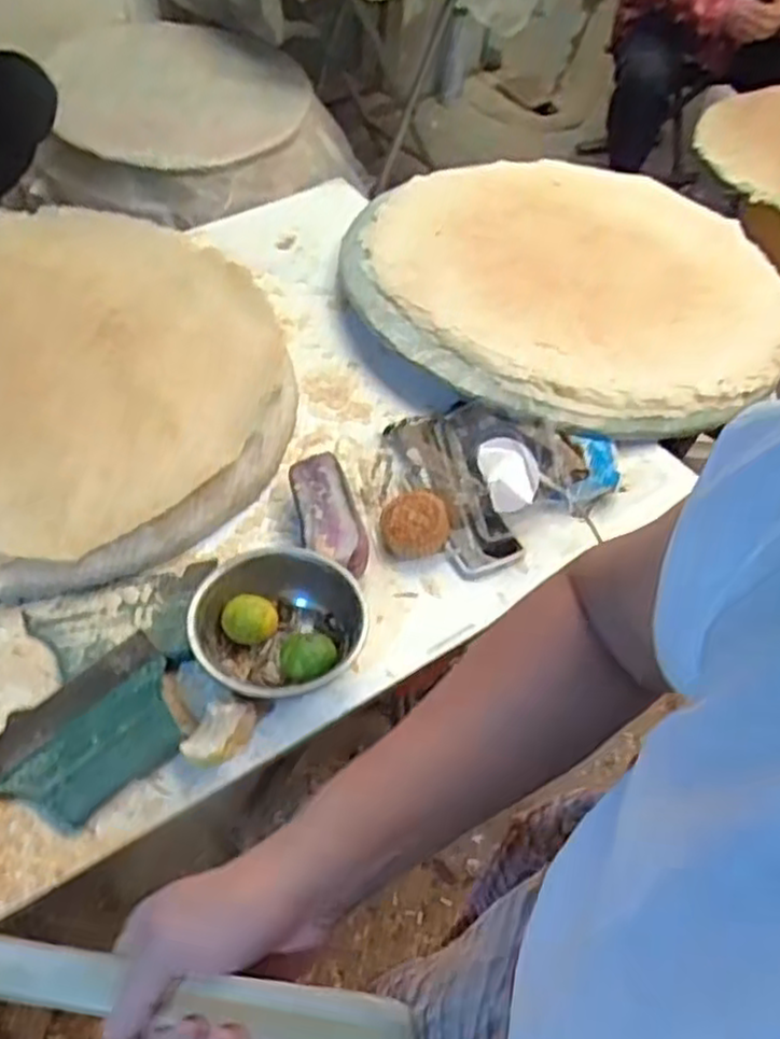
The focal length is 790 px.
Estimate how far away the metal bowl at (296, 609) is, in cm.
77.4
